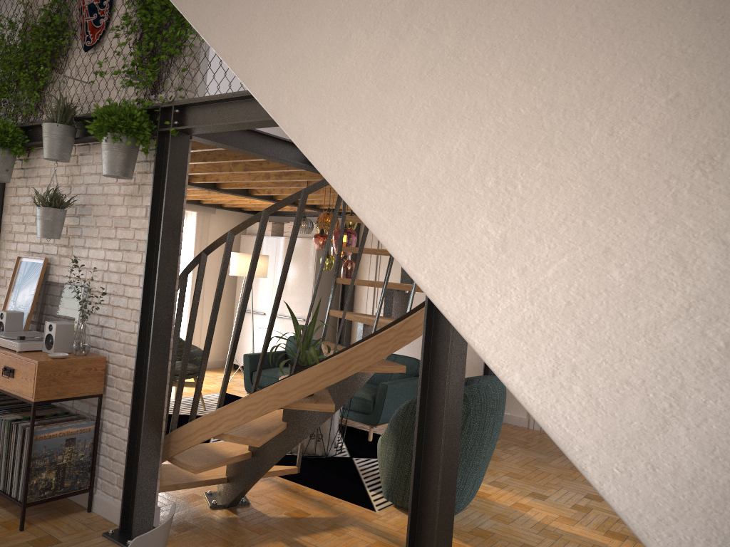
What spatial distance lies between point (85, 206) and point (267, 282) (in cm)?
481

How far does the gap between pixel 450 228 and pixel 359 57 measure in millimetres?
182

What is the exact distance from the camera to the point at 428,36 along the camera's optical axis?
52 cm

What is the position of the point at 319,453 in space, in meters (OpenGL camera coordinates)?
(-0.39, -1.77, -5.42)

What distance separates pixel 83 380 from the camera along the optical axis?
12.6ft

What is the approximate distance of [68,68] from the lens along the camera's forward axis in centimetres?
457

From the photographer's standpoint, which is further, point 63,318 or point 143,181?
point 63,318

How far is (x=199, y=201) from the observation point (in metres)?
8.88

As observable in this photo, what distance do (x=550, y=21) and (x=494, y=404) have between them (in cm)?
405

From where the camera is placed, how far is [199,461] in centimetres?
373

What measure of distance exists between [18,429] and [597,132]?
4091mm

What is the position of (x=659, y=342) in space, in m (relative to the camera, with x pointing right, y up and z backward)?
(0.19, -0.06, -0.40)

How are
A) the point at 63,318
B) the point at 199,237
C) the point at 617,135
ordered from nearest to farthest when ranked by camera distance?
1. the point at 617,135
2. the point at 63,318
3. the point at 199,237

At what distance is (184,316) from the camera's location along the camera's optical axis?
29.1 feet

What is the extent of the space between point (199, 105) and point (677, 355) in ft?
11.4

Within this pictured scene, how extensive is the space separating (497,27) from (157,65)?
3767 millimetres

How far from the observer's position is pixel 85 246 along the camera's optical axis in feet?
14.0

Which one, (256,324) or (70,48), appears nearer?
(70,48)

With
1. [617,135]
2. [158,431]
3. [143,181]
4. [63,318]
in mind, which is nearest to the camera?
[617,135]

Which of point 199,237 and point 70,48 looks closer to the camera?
point 70,48

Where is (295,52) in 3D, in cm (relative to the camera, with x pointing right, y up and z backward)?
(-7, 19, -61)

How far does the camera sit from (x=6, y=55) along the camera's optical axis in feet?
16.0

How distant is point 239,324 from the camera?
3606 millimetres
